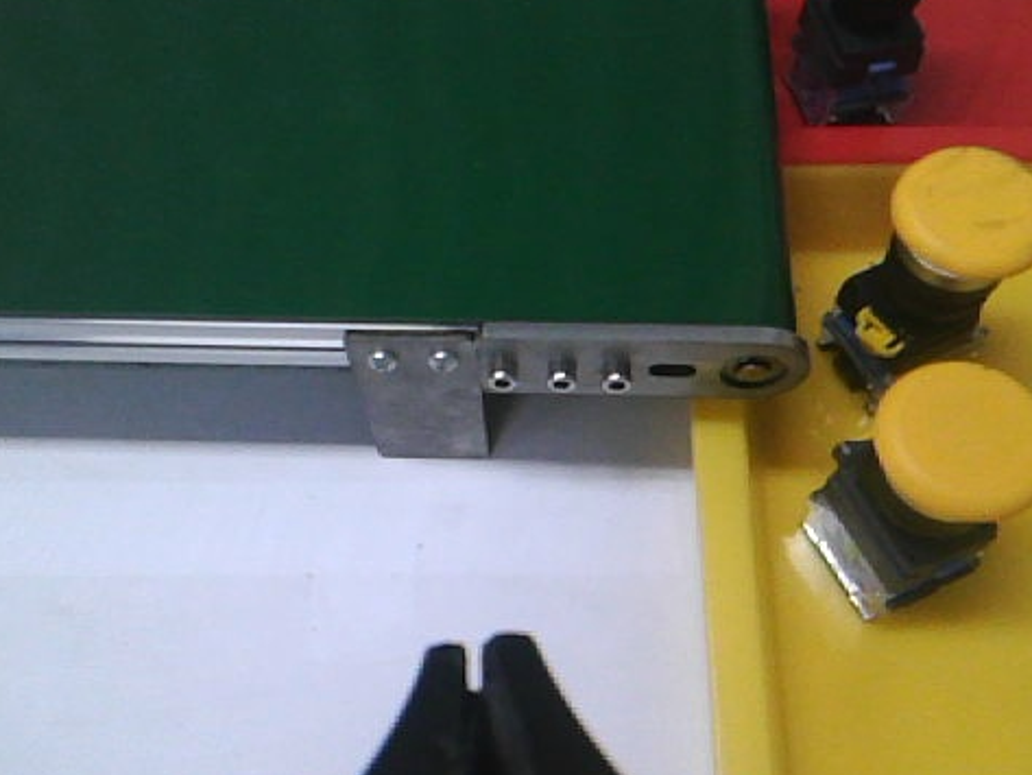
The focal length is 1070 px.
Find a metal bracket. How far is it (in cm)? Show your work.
Location: (417, 378)
Opposite edges: (363, 394), (481, 394)
Apparent size = 481 - 363 = 118 px
True size ≈ 3.2 cm
Distance = focal length × true size / apparent size = 1070 × 3.2 / 118 = 29.0 cm
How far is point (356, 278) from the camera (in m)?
0.27
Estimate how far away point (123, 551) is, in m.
0.32
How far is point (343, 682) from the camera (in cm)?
29.8
